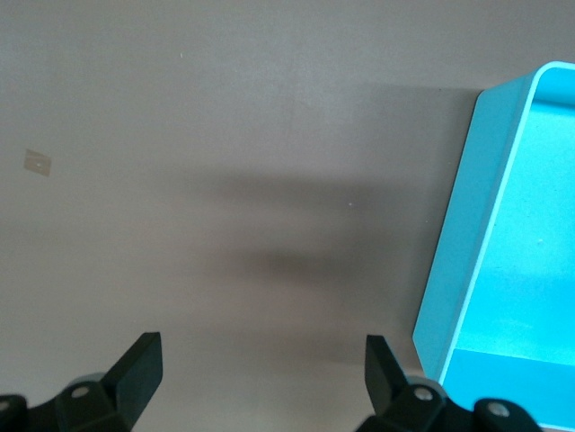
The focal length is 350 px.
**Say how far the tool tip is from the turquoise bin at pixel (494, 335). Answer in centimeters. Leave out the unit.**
37.7

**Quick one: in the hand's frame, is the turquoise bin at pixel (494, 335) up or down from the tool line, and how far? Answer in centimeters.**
11.3 down

